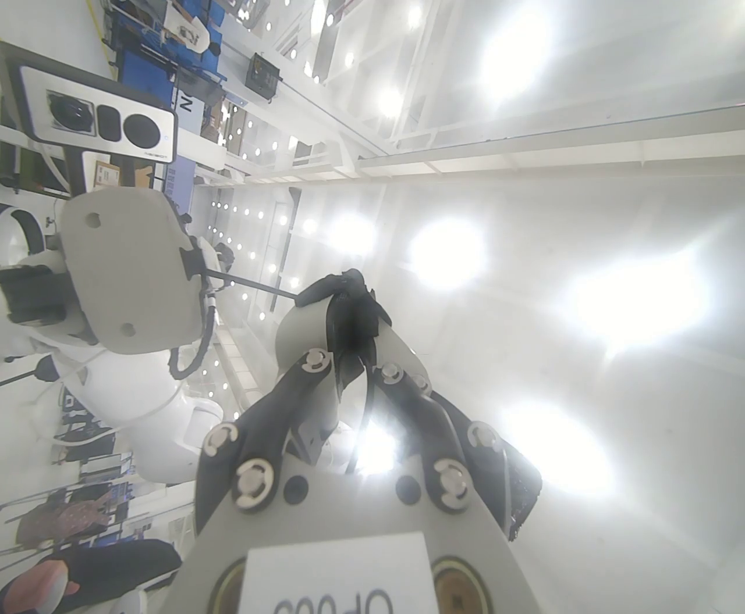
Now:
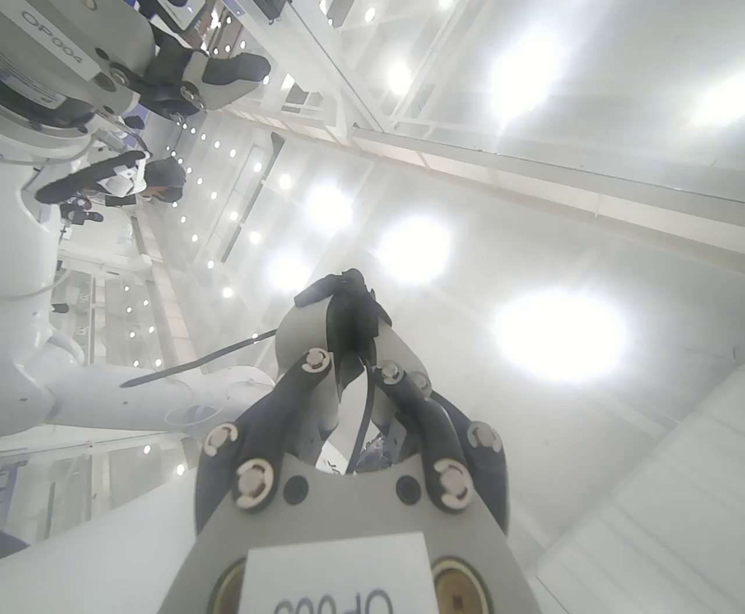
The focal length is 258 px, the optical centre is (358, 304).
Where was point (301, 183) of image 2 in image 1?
[323, 223]
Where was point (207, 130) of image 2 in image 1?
[237, 202]
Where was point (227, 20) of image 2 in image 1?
[234, 109]
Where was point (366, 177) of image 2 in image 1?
[381, 199]
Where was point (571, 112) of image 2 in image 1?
[576, 71]
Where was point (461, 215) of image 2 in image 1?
[486, 206]
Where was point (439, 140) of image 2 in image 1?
[443, 144]
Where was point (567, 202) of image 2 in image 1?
[602, 159]
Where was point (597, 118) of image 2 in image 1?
[609, 67]
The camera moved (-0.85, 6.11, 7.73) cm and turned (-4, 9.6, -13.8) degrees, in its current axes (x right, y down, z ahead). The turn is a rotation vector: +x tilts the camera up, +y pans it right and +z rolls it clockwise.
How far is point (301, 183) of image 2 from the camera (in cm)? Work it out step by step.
In image 1: (323, 223)
Lens distortion: small
Corrected for the turn = (323, 223) rotated by (4, -9.6, 13.8) degrees = (301, 188)
Shift in y = 188 − 183 = 5 px, too small to triangulate
Depth ≈ 567.3 cm
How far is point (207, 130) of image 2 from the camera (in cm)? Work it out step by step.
In image 1: (237, 202)
Lens distortion: small
Corrected for the turn = (237, 202) rotated by (4, -9.6, 13.8) degrees = (209, 134)
Shift in y = 134 − 130 = 4 px, too small to triangulate
Depth ≈ 703.7 cm
